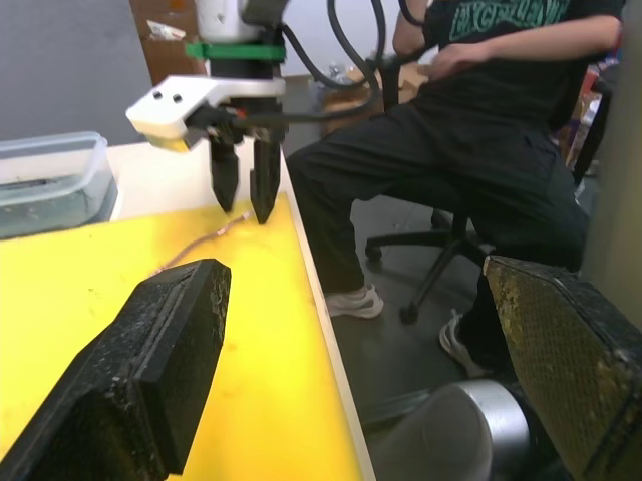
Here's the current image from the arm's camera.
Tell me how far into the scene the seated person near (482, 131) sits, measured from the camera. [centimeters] 94.6 cm.
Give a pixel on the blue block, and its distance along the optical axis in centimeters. Not in view.
